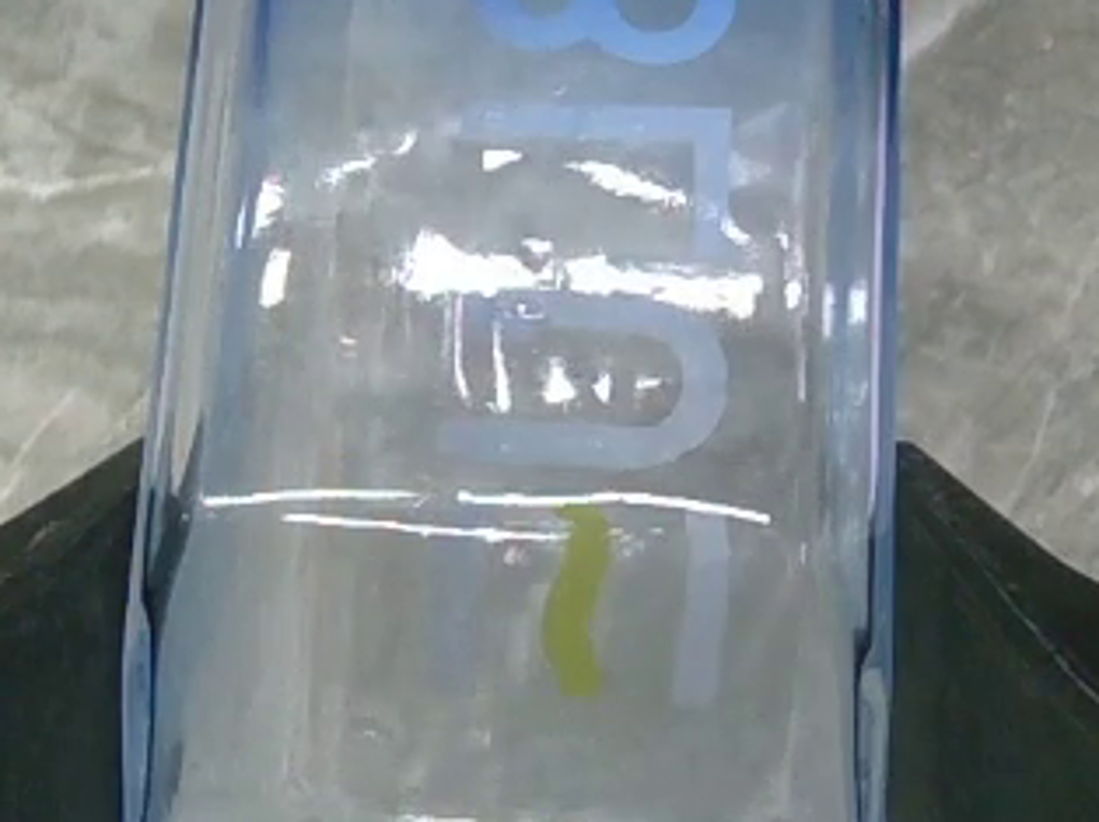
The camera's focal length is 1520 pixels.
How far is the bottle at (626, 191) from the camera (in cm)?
12.2
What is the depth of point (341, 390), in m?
0.117
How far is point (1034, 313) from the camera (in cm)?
30.7
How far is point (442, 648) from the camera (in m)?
0.113
